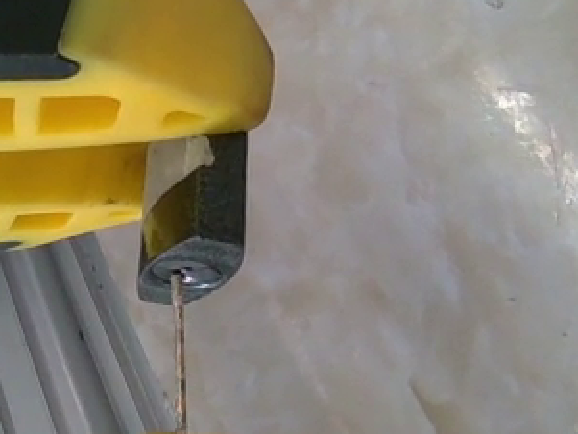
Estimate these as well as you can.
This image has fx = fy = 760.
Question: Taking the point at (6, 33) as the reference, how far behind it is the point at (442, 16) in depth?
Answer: Around 18.0 cm

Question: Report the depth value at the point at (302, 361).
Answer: Around 25.5 cm

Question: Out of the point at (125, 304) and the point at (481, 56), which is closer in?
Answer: The point at (481, 56)

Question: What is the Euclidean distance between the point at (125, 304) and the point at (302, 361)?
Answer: Around 8.4 cm

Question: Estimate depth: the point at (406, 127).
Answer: Around 25.4 cm

